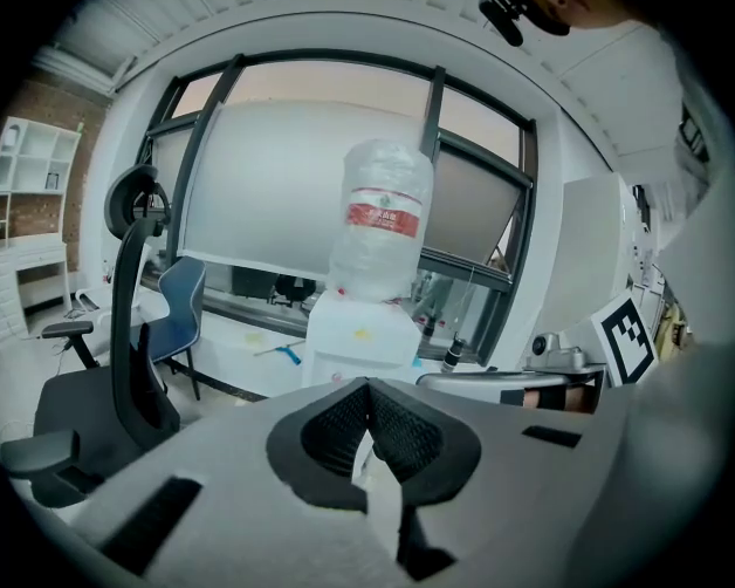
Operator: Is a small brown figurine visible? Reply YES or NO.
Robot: NO
Operator: Can you see the dispenser? Reply YES or NO.
Robot: YES
